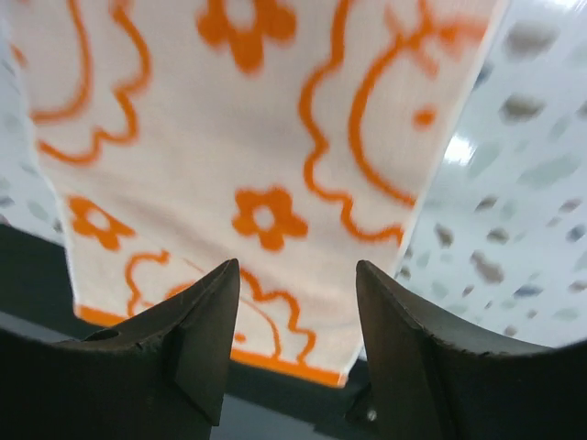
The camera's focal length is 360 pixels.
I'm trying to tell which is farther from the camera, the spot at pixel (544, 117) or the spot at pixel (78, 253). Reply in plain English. Of the spot at pixel (544, 117) and the spot at pixel (78, 253), the one farther from the camera is the spot at pixel (78, 253).
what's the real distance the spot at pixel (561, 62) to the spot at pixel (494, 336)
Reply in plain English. The vector from the spot at pixel (561, 62) to the spot at pixel (494, 336) has a length of 14.8 cm.
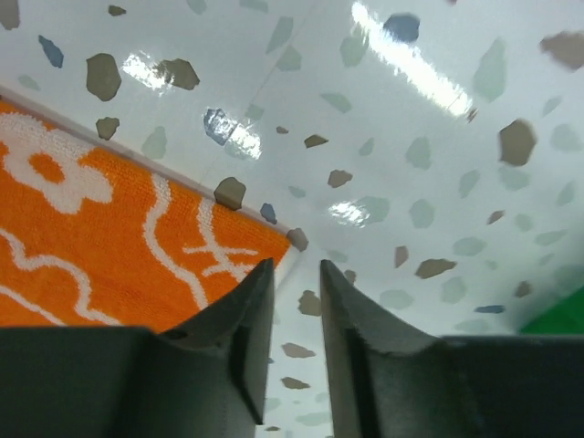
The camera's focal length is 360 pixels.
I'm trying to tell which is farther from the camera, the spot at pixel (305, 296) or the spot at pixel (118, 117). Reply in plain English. Of the spot at pixel (305, 296) and the spot at pixel (118, 117), the one farther from the camera is the spot at pixel (305, 296).
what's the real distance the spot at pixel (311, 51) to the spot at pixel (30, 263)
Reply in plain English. The vector from the spot at pixel (311, 51) to the spot at pixel (30, 263) has a length of 17.2 cm.
